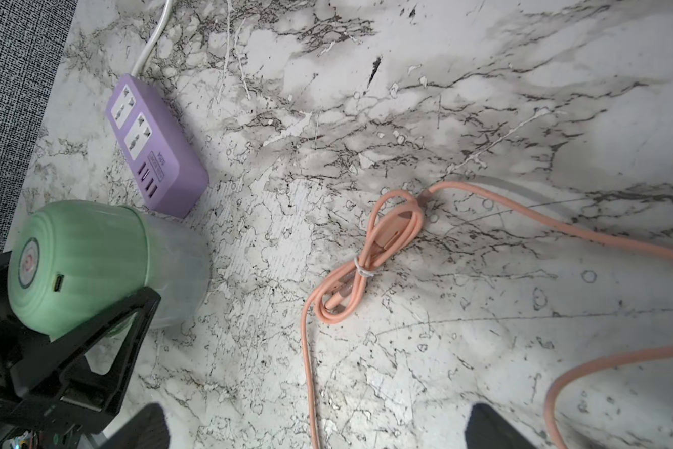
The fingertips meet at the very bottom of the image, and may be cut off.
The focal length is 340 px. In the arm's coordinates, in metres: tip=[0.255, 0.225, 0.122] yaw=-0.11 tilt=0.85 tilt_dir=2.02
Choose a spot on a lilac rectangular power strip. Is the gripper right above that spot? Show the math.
Lilac rectangular power strip: at (170, 174)
Going straight down, the gripper lands at: (423, 374)
Gap right in the picture ~ -0.195 m
Gap up in the picture ~ 0.137 m
Picture right, in the arm's axes = (cos(yaw), sin(yaw)) = (cos(-0.11), sin(-0.11)) = (0.994, -0.110)
Picture up, in the arm's axes = (-sin(yaw), cos(yaw)) = (0.110, 0.994)
Move = gap right * picture right + gap up * picture up = -0.195 * (0.994, -0.110) + 0.137 * (0.110, 0.994) = (-0.179, 0.158) m
Target = tip + move = (0.255, 0.225) + (-0.179, 0.158) = (0.076, 0.383) m
Length of the move = sqrt((-0.179)**2 + 0.158**2) = 0.239 m
Lined up (within 0.02 m)? 0.239 >= 0.02, so no
